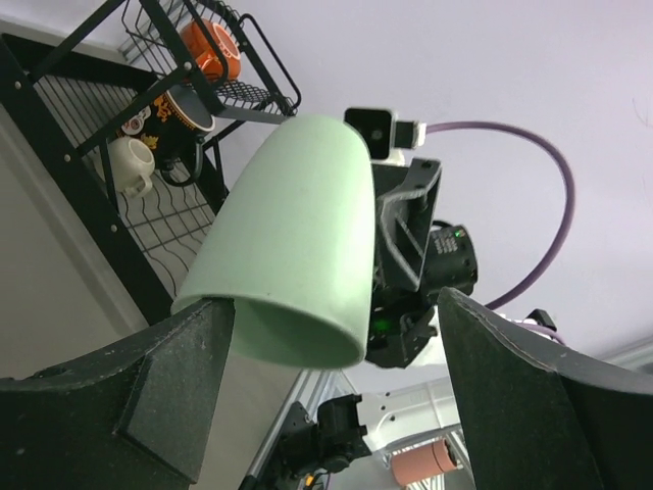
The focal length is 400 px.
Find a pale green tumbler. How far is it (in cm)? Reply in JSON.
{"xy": [287, 249], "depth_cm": 14.0}
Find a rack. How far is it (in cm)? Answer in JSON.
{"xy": [68, 99], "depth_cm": 57.1}
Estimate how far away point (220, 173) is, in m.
0.738
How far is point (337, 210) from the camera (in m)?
0.160
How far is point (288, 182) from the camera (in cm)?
16.0
